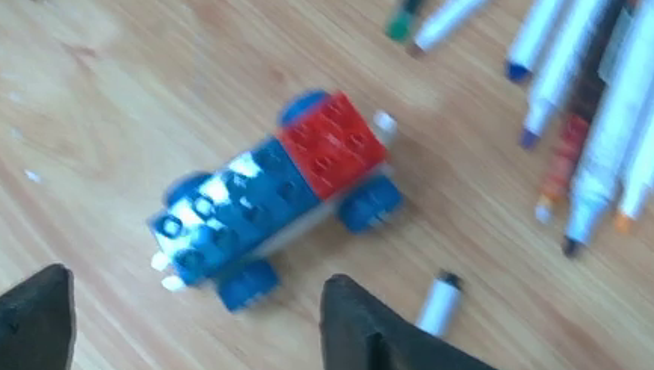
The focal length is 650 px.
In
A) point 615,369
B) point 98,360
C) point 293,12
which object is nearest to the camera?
point 615,369

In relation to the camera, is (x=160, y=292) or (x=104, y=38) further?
(x=104, y=38)

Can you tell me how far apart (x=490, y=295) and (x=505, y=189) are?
45mm

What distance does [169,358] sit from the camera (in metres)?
0.296

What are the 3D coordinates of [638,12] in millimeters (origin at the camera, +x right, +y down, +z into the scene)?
(124, -70, 289)

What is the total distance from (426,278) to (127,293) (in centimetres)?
14.1

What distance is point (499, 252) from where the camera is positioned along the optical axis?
286 millimetres

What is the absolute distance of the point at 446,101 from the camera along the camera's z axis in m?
0.302

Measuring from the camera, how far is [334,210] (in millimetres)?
298

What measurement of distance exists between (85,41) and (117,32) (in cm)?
1.9

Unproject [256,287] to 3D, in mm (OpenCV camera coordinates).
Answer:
(-31, 44, 275)

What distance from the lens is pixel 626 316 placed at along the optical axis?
275 millimetres

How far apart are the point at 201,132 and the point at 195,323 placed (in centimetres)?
9.3

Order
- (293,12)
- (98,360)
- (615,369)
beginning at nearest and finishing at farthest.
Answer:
(615,369) → (98,360) → (293,12)

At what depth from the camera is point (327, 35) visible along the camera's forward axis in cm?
31.6

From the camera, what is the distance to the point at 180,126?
318mm

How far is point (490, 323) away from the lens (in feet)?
0.923

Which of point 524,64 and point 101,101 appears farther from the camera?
point 101,101

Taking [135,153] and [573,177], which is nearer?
[573,177]

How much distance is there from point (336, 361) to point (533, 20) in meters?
0.213

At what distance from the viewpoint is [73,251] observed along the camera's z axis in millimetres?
313

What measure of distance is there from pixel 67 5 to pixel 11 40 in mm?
38

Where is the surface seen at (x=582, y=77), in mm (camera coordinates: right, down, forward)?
(104, -44, 291)
